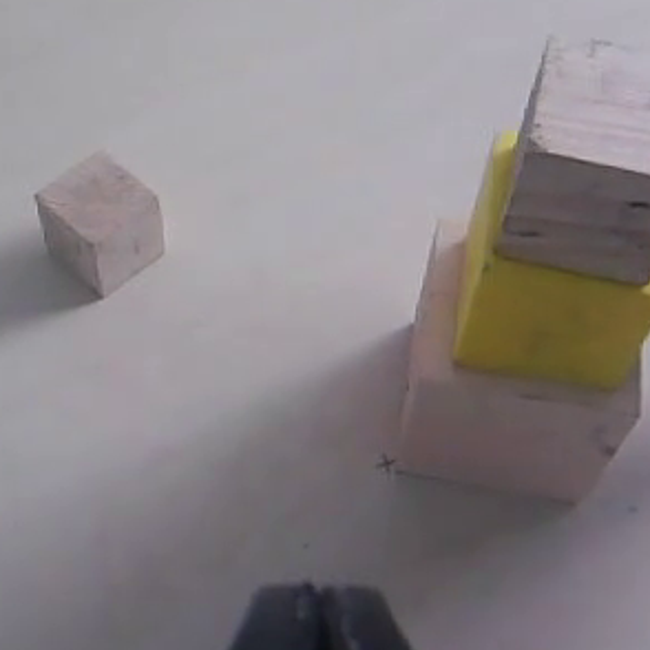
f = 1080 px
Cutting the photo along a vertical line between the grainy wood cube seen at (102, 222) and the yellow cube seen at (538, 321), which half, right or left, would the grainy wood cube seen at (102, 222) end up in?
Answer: left
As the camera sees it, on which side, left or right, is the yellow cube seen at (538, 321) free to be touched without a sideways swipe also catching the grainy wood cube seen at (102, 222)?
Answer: right
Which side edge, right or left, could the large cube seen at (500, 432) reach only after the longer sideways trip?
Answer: left
